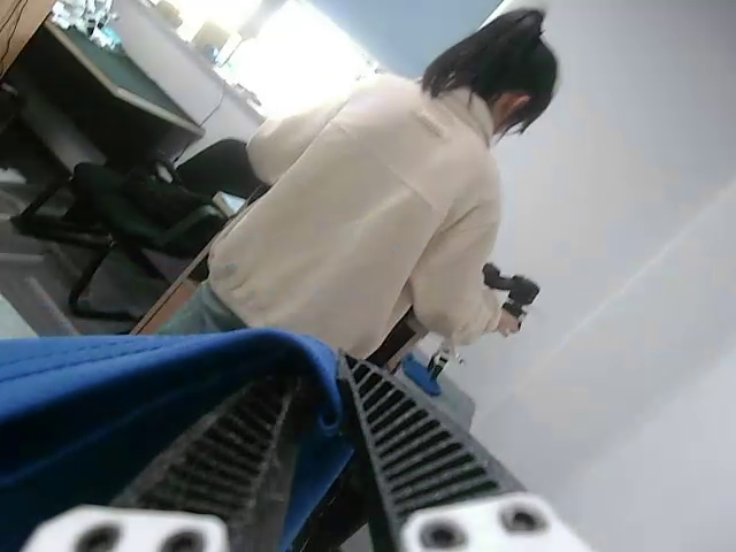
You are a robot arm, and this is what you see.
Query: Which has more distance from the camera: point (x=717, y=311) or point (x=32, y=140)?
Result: point (x=32, y=140)
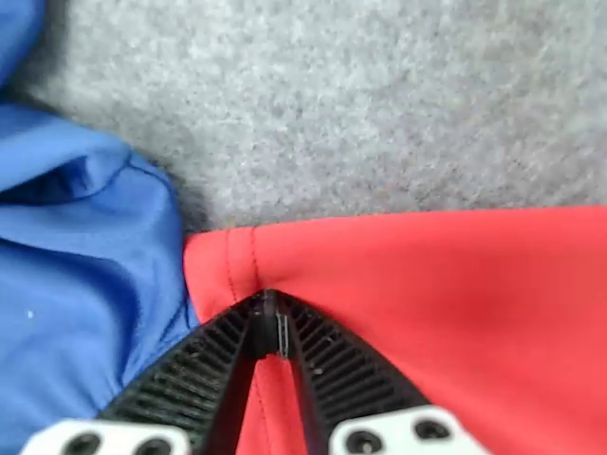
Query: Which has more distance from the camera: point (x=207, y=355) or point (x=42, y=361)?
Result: point (x=42, y=361)
